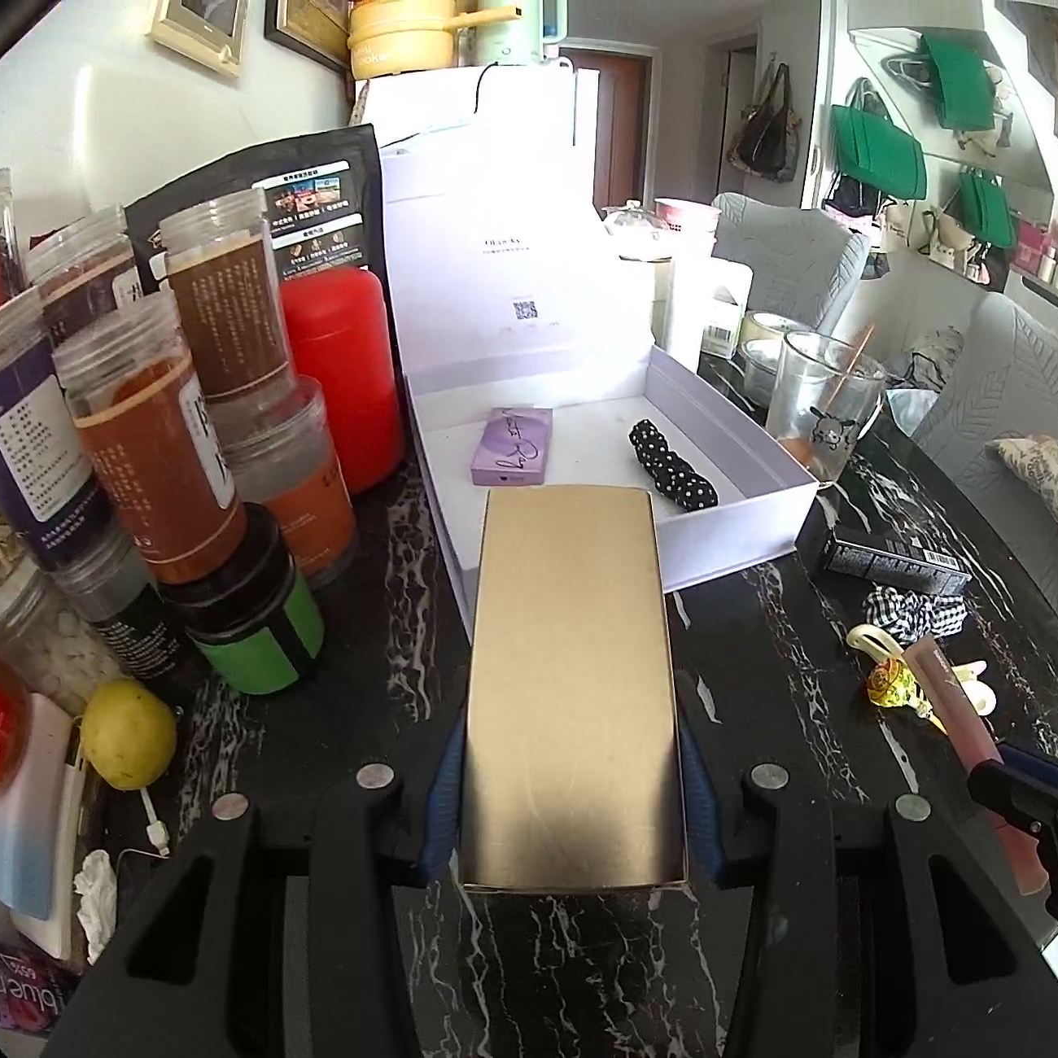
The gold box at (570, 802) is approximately 4.3 centimetres in width.
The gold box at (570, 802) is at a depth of 8.9 centimetres.
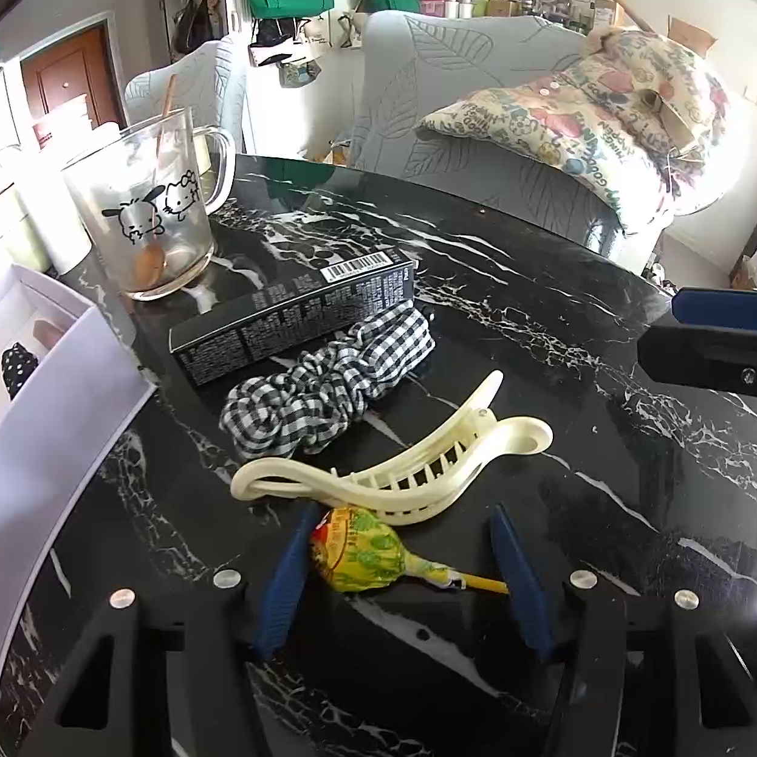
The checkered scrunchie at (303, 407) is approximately 3.0 centimetres in width.
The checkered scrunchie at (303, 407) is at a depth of 11.9 centimetres.
